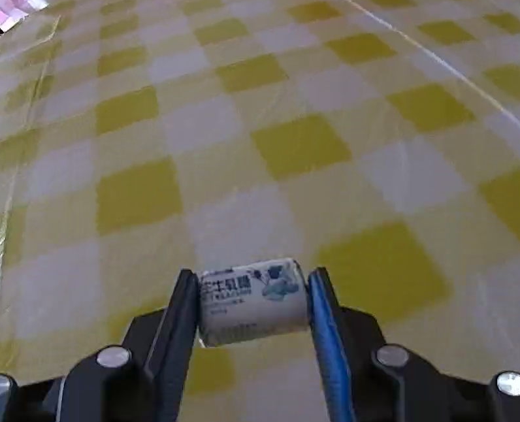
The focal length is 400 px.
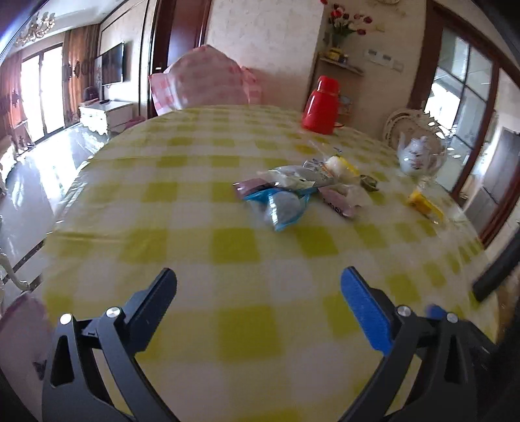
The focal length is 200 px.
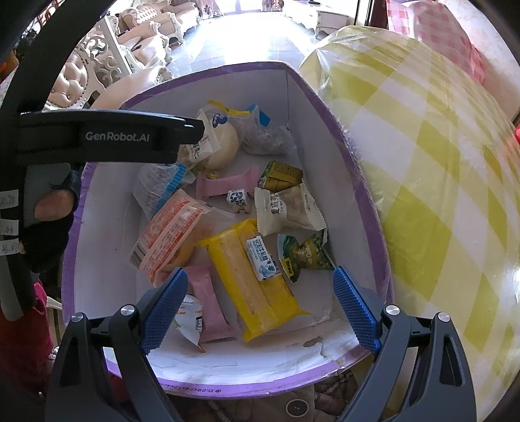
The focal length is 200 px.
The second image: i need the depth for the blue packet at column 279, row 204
Around 10.4in
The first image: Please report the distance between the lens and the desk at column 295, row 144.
Around 10.8in
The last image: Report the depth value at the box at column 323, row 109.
Around 6.3in
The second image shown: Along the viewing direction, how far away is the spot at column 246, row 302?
Around 7.5in
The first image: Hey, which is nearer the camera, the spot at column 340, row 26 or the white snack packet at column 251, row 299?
The white snack packet at column 251, row 299
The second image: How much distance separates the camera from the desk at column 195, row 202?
Around 11.6in
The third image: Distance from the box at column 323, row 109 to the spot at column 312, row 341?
Around 8.2in
